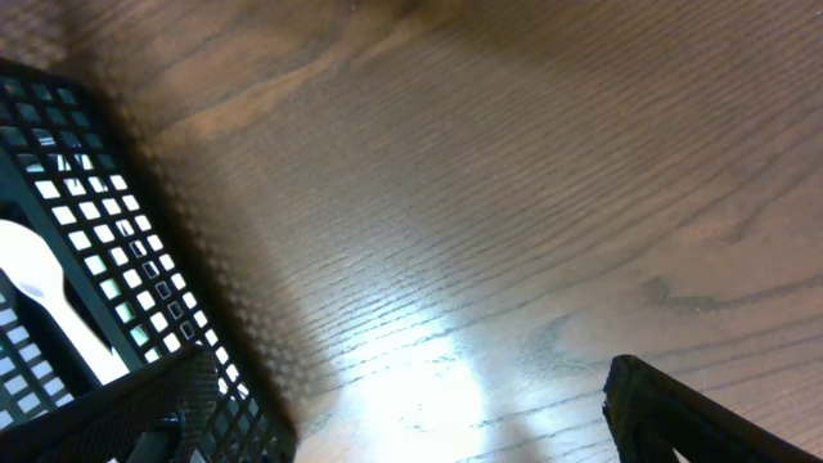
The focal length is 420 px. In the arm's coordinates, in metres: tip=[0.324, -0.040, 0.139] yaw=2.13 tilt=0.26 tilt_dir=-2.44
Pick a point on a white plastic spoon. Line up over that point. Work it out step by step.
White plastic spoon: at (30, 264)
Spot straight below the gripper: (418, 244)
Error right in the picture: about -0.230 m
Error up in the picture: about -0.013 m
Picture right, in the arm's axes = (cos(yaw), sin(yaw)) = (cos(2.13), sin(2.13)) = (-0.531, 0.848)
Picture up, in the arm's axes = (-sin(yaw), cos(yaw)) = (-0.848, -0.531)
Move = error right * picture right + error up * picture up = -0.230 * (-0.531, 0.848) + (-0.013) * (-0.848, -0.531) = (0.133, -0.188) m
New position = tip + move = (0.324, -0.040) + (0.133, -0.188) = (0.457, -0.228) m
Length of the move = sqrt(0.133^2 + (-0.188)^2) = 0.230 m
Already lined up (within 0.02 m)? 0.230 >= 0.02, so no
